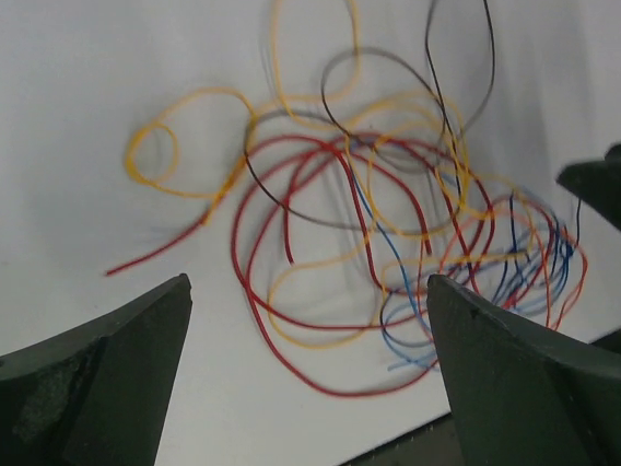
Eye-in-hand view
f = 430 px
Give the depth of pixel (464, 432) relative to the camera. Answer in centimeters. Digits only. 11.3
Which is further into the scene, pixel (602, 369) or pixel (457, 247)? pixel (457, 247)
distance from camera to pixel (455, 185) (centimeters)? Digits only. 34.8
